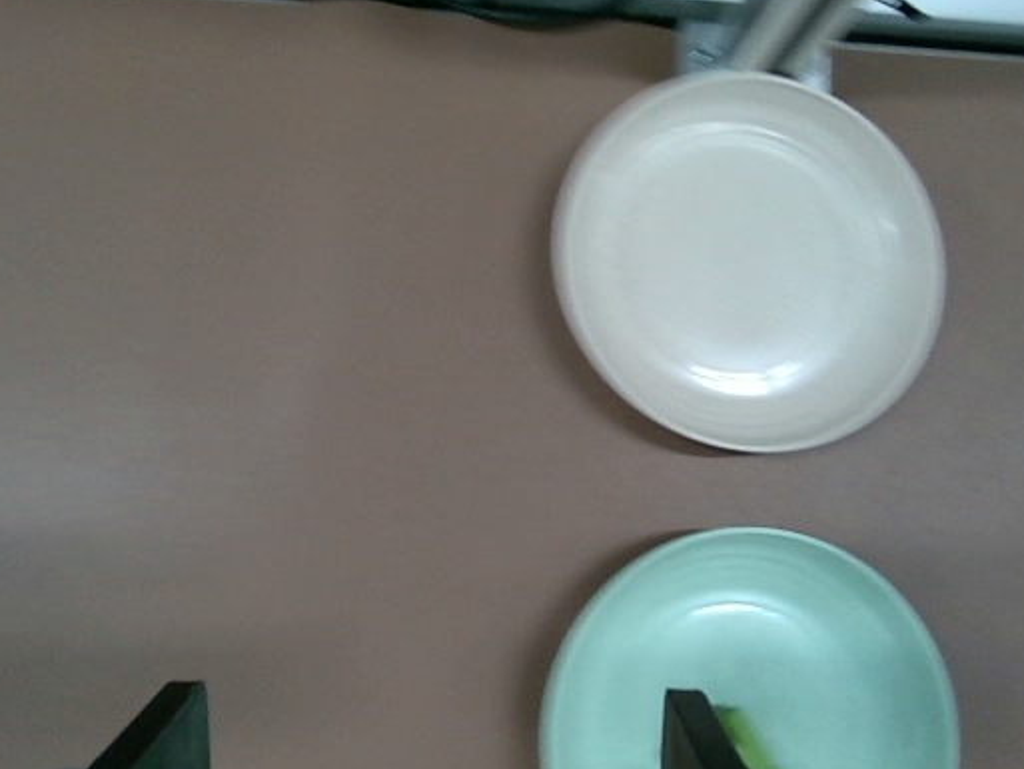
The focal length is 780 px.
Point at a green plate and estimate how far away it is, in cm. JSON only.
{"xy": [769, 622], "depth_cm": 38.0}
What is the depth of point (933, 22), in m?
0.44
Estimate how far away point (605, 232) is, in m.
0.40
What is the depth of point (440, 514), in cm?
37.9
